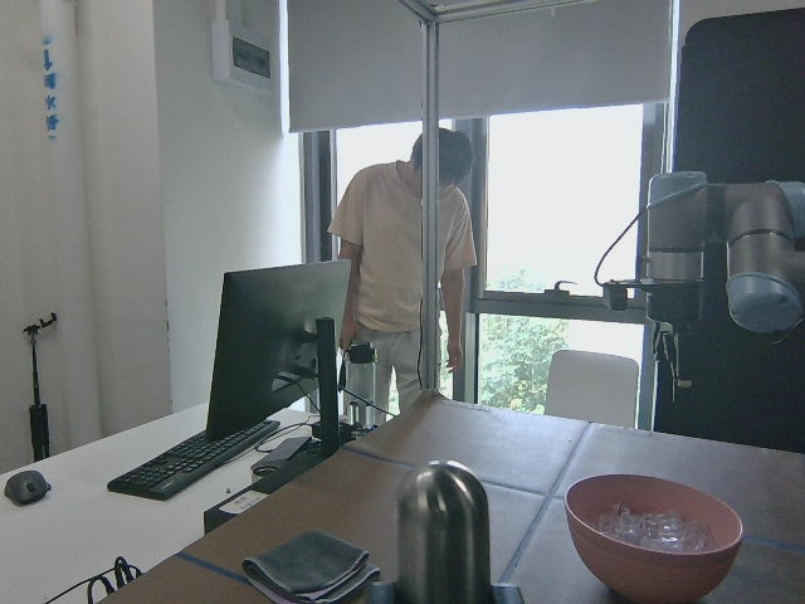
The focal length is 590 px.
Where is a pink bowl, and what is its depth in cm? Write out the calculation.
Position in the image: (647, 575)
Endpoints: (572, 539), (741, 539)
Size in pixels = 741 − 572 = 169 px
Actual size ≈ 18.0 cm
Depth = focal length × actual size ÷ size in pixels = 590 × 18.0 ÷ 169 = 62.8 cm
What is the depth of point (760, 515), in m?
0.881
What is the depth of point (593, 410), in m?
2.287
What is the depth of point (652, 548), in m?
0.672
